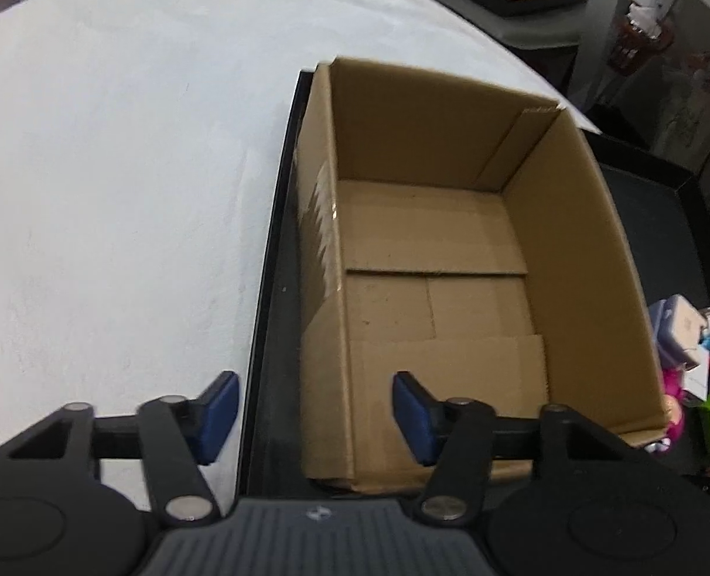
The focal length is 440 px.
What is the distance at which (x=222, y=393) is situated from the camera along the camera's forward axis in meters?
0.116

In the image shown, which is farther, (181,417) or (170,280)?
(170,280)

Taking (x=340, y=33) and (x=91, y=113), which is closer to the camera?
(x=91, y=113)

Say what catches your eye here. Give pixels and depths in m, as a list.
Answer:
- cardboard box (586, 250): 0.209 m

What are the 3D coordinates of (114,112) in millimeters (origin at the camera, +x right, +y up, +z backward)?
(-181, 134, -277)

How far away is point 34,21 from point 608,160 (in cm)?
61.8

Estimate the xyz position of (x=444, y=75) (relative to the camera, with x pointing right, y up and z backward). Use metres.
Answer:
(0.047, 0.108, -0.202)

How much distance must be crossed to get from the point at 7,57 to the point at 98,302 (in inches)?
13.10

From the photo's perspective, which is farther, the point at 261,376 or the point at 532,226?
the point at 532,226

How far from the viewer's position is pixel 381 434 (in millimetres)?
206

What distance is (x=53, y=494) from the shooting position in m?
0.052

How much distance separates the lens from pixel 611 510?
55 mm

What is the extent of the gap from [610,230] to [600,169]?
18.8 cm

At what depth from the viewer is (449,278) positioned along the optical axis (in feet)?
0.825

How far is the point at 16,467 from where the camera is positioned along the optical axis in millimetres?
55

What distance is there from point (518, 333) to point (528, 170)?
0.102 meters

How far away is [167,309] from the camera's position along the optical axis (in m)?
0.219

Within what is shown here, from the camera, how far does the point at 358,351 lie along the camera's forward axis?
222 mm
